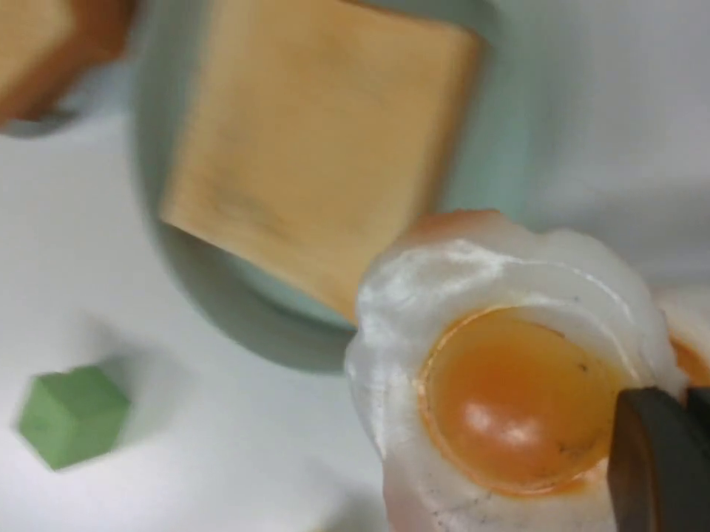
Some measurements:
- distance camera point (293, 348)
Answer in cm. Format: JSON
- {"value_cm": 29.4}
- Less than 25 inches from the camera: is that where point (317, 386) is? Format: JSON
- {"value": true}
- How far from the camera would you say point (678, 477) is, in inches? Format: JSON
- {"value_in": 3.1}
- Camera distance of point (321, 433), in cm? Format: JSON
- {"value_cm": 30.8}
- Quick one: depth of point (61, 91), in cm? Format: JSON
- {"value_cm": 34.6}
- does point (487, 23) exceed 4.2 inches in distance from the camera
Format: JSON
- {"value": true}
